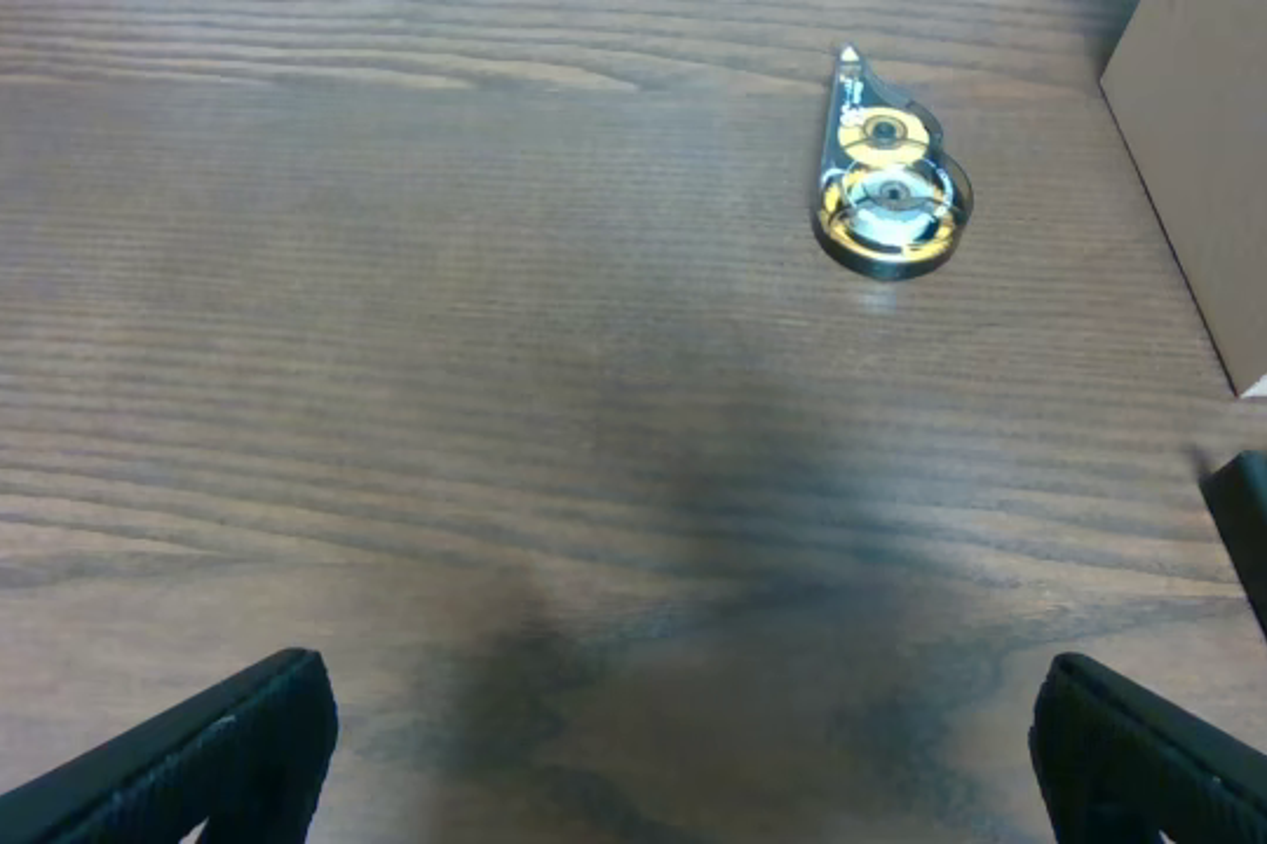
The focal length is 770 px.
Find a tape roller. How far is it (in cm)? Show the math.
Pixel: (892, 207)
Opposite edges: (821, 156), (965, 178)
Apparent size = sqrt((965 - 821)**2 + (178 - 156)**2) = 146 px
True size ~ 4.5 cm
Distance = focal length * true size / apparent size = 770 * 4.5 / 146 = 23.7 cm
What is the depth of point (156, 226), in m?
0.247
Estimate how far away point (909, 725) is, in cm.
16.9
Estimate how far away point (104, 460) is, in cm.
20.5
